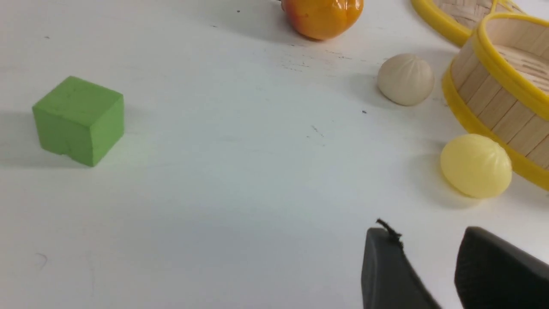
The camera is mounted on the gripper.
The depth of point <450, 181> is 301 mm.
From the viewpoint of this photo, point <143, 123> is 269 mm away.
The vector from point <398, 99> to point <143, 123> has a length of 231 mm.
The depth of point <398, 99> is 367 mm.
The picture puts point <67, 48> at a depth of 299 mm.
